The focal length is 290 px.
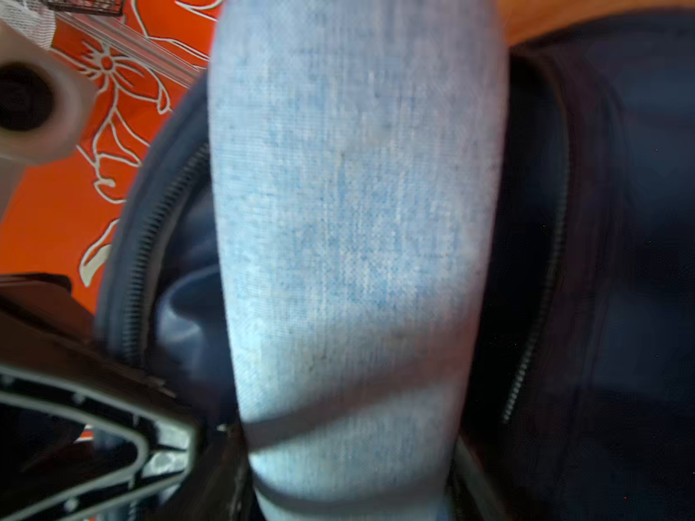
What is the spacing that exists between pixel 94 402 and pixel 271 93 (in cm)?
8.3

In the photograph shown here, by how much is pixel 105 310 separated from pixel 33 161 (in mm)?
57

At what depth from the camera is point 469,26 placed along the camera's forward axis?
0.161 feet

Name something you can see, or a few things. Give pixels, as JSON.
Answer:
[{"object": "student bag", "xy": [664, 226]}]

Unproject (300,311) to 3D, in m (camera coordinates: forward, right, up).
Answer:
(0.063, -0.010, -0.010)

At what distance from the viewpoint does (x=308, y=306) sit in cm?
6.2

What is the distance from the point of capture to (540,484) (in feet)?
0.288

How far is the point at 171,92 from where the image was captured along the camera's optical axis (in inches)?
24.65

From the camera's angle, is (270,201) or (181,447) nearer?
(270,201)

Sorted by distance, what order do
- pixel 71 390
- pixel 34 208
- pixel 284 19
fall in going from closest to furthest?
pixel 284 19, pixel 71 390, pixel 34 208

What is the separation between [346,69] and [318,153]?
0.55 inches

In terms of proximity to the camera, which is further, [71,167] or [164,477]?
[71,167]

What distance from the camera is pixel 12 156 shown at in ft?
0.294

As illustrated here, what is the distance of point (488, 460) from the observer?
0.071 metres

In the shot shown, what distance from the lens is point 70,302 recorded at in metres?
0.106

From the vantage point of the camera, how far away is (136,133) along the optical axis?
1.931 feet

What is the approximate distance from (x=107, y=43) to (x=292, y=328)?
2.549 feet

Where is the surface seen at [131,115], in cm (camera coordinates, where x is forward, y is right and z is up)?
(58.4, -43.7, 27.5)
